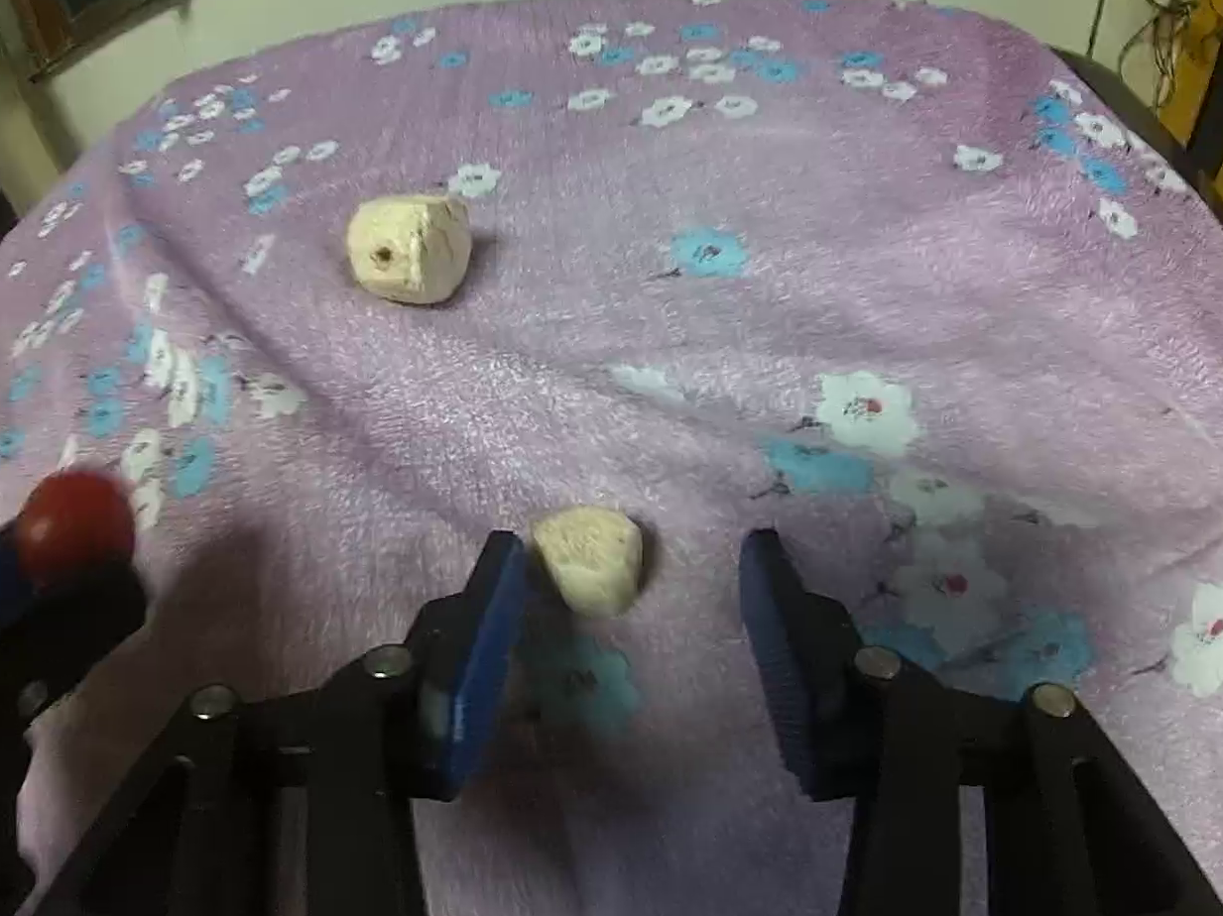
Query: If this photo were printed and then turned round through a full circle, which side would the larger pale chunk @ [409, 247] be on, right or left?
Result: Left
Query: Suppose the image is mirrored top-to-bottom; is the larger pale chunk @ [409, 247] then positioned higher in it than the small pale fruit chunk @ [592, 560]?
Result: No
